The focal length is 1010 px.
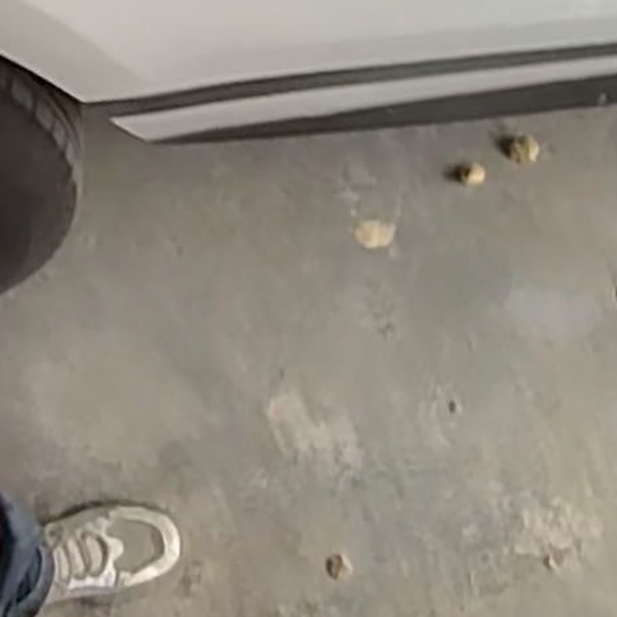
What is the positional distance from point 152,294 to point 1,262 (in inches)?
8.92

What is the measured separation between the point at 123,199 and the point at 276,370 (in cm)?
30.2

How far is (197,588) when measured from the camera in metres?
1.161

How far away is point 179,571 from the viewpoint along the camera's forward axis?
45.95 inches

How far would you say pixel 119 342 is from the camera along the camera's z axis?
1.283 meters

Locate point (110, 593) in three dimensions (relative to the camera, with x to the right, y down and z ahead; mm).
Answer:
(-217, 317, 1160)

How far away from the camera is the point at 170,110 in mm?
861

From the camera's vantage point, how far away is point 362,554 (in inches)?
45.22

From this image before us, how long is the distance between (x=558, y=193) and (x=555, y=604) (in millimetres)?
508

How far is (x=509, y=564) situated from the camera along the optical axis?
112.0 cm

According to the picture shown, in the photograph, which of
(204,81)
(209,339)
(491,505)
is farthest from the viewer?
(209,339)

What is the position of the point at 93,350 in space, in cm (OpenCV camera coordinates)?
(-26.2, 5.1, 128.6)

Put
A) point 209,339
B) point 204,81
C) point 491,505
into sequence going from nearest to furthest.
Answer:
point 204,81 < point 491,505 < point 209,339

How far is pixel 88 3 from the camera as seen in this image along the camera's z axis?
2.295 feet

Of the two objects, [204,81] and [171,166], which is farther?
[171,166]

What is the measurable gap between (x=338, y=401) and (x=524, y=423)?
223 mm

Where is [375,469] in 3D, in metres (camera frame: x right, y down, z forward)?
(0.079, 0.187, 1.177)

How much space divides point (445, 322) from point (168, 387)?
0.345 meters

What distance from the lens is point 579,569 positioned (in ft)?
3.636

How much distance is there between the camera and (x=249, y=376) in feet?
4.068

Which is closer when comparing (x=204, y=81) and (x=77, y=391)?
(x=204, y=81)

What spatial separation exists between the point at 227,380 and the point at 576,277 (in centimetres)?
44.6
